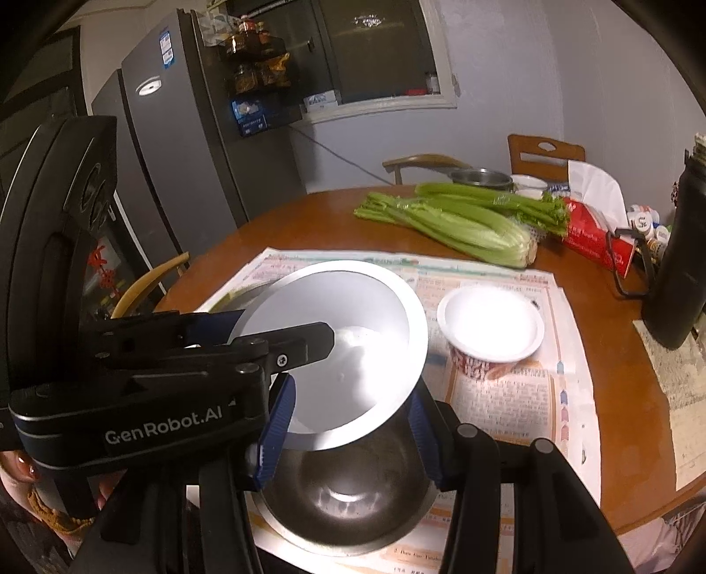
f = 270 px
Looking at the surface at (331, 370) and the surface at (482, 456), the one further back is the surface at (331, 370).
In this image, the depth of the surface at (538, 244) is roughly 0.402 m.
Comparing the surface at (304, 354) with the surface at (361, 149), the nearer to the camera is the surface at (304, 354).
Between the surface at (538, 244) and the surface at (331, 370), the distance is 0.459 m.
